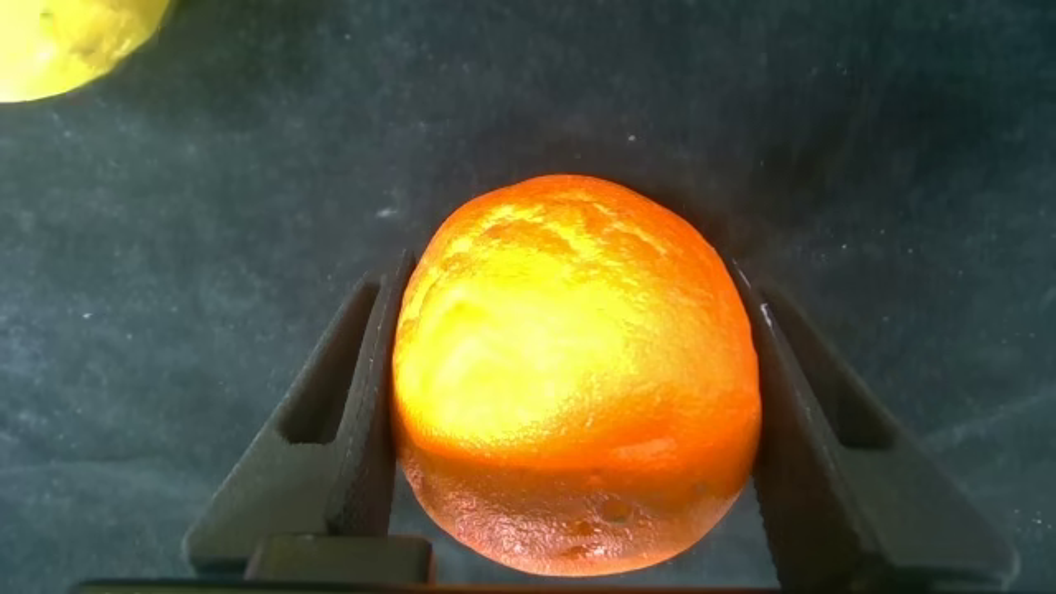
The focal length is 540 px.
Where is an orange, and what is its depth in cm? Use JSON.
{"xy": [578, 368], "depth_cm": 8.1}
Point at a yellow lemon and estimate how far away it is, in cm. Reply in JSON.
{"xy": [68, 38], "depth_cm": 7.8}
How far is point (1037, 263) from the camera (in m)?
0.13
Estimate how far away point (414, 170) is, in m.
0.12
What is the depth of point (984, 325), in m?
0.14
